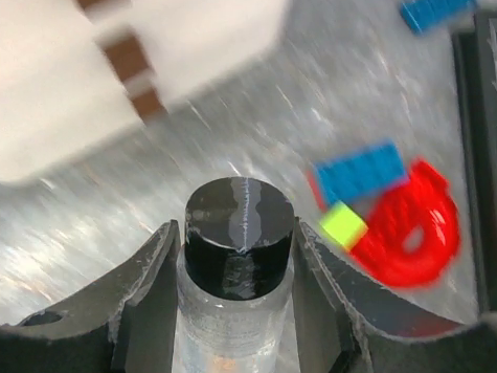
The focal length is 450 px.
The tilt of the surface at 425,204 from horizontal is 8 degrees.
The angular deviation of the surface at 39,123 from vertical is 0 degrees.
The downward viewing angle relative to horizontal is 80 degrees.
